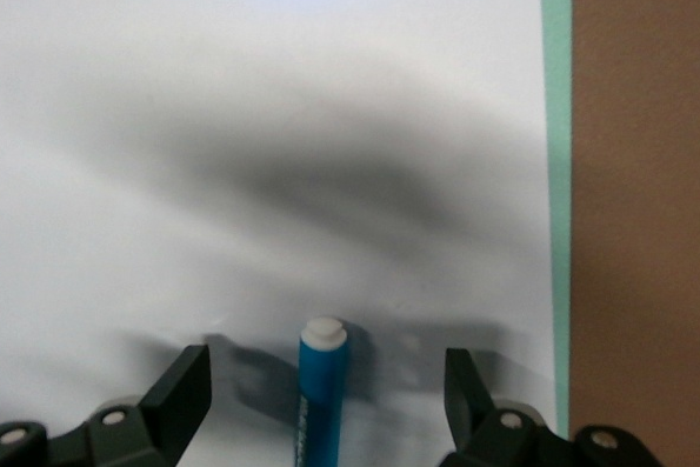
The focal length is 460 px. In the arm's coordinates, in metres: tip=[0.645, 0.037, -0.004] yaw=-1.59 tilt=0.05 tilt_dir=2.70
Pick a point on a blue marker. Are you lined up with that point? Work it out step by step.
Blue marker: at (322, 397)
Where the gripper would land: (331, 364)
Offset right in the picture ≈ -0.002 m
Offset up in the picture ≈ -0.005 m
Picture right, in the arm's axes = (cos(yaw), sin(yaw)) = (cos(-1.59), sin(-1.59)) = (-0.019, -1.000)
Picture up, in the arm's axes = (-sin(yaw), cos(yaw)) = (1.000, -0.019)
Move = offset right · picture right + offset up · picture up = -0.002 · (-0.019, -1.000) + (-0.005) · (1.000, -0.019) = (-0.005, 0.002) m
Target = tip + move = (0.645, 0.037) + (-0.005, 0.002) = (0.640, 0.039) m
Distance to move = √((-0.005)² + 0.002²) = 0.005 m
Lined up (within 0.02 m)? 0.005 < 0.02, so yes
